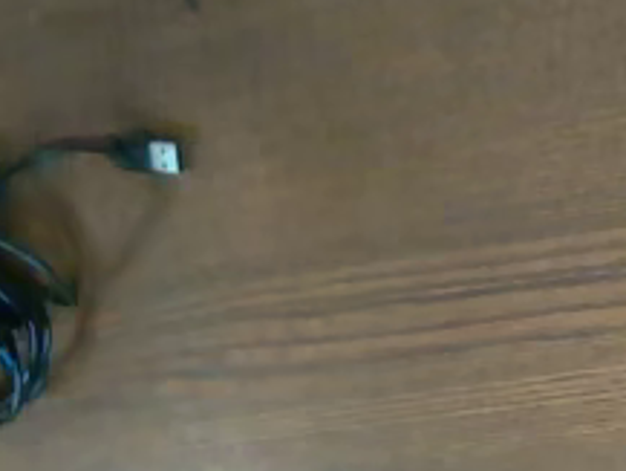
- How far away does the point at x=266, y=457 sit from the point where this was shot (meters)? Reply in plain English.
- Approximately 0.389 m.
- Determine the distance from the point at x=266, y=457 to the point at x=7, y=348. Use meters. Reply in plain English.
- Straight line: 0.122 m.
- Is the point at x=7, y=348 in front of the point at x=359, y=426, as seen from the camera?
- nope
- Who's farther from the camera here, the point at x=347, y=287 or the point at x=44, y=30? Reply in plain English.
- Looks like the point at x=44, y=30.
- Need depth of the point at x=151, y=420 from the camera. Use meters. Reply in plain English.
- 0.416 m.
